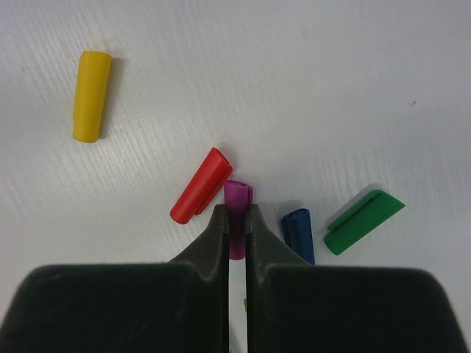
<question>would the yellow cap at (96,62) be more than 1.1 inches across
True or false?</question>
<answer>False.</answer>
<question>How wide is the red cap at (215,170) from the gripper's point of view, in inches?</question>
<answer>0.6 inches.</answer>
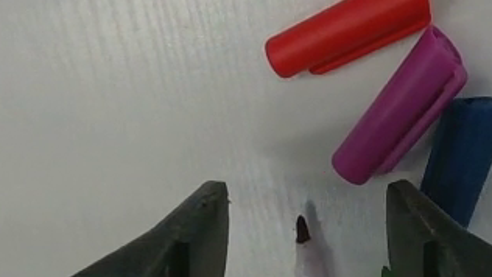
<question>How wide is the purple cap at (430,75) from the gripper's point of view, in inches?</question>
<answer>0.5 inches.</answer>
